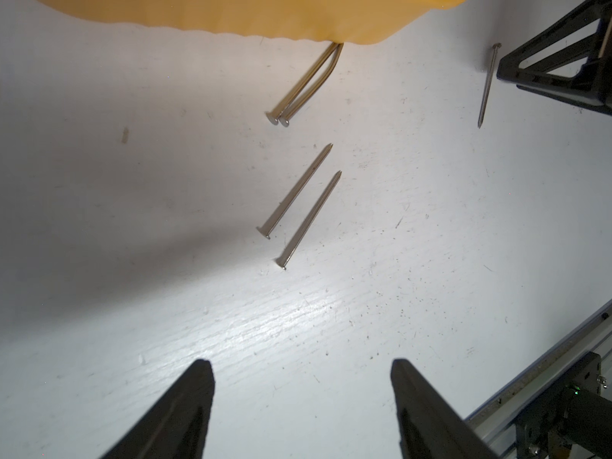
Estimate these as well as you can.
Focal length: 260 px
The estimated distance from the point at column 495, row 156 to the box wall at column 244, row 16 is ten inches.
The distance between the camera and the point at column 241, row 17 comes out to five inches.
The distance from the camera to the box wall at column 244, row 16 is five inches.
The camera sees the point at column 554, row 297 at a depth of thirteen inches.
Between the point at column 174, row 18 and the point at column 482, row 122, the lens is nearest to the point at column 174, row 18.
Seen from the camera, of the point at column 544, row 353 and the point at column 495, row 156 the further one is the point at column 544, row 353.
